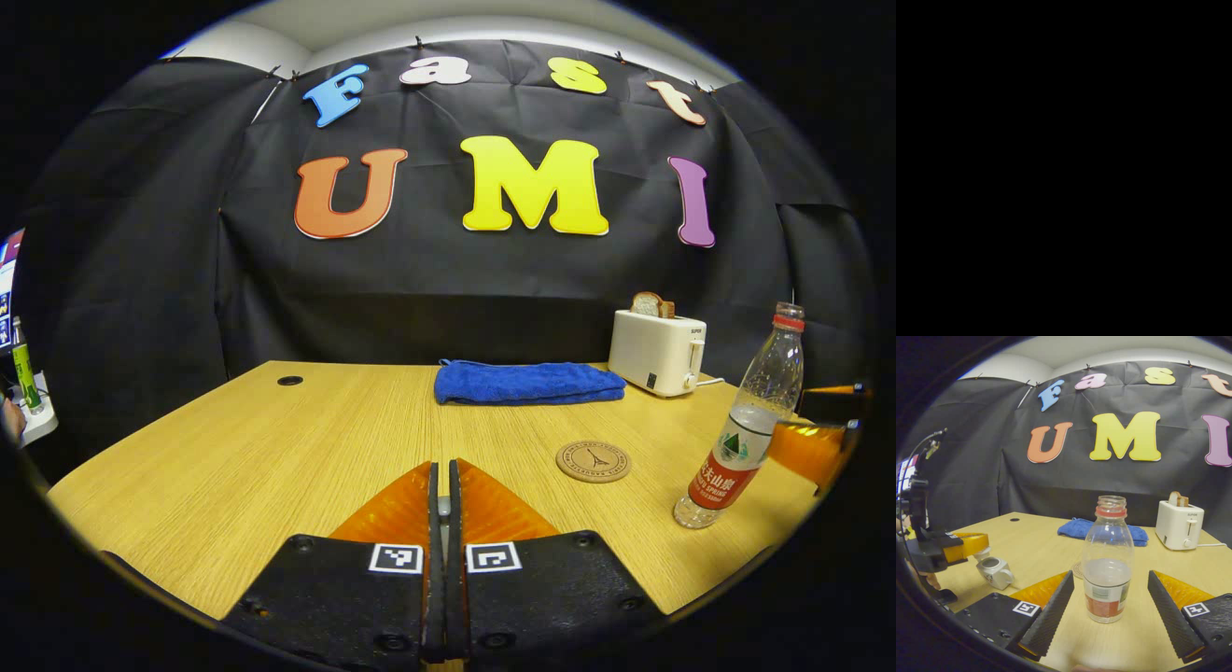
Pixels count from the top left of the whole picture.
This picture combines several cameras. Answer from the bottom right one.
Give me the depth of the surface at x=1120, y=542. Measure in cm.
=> Roughly 13.0 centimetres.
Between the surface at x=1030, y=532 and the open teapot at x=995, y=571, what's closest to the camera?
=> The open teapot at x=995, y=571 is the nearer one.
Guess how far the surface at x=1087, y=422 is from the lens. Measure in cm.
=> Roughly 72.7 centimetres from the viewpoint.
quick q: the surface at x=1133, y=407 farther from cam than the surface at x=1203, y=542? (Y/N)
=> Y.
